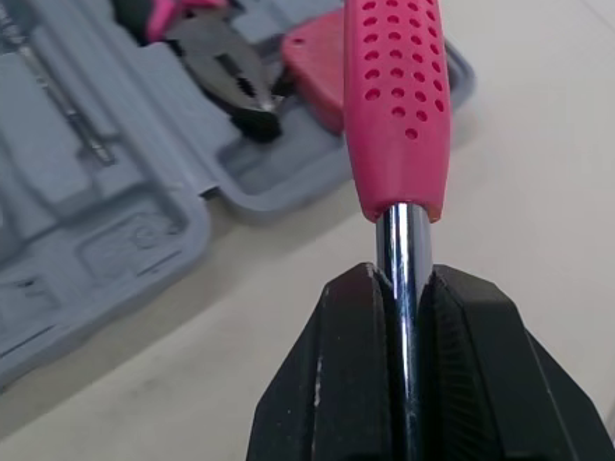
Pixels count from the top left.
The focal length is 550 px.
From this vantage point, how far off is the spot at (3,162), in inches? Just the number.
7.4

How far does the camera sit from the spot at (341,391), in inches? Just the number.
2.4

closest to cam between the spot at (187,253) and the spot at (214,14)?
spot at (187,253)

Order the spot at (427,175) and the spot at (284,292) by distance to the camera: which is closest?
spot at (427,175)

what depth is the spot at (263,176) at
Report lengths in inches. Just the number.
7.9

